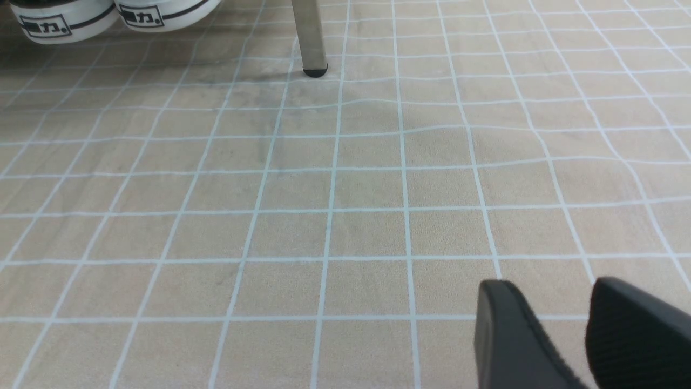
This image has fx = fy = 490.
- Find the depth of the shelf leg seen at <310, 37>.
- 15.9 inches.
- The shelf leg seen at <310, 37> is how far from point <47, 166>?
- 8.8 inches.
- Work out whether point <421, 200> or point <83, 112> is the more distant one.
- Point <83, 112>.
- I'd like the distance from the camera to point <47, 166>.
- 14.2 inches.
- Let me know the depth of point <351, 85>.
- 16.2 inches.
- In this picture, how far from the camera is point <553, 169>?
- 12.7 inches.
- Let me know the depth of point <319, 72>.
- 16.8 inches.
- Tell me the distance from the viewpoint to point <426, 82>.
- 16.1 inches.
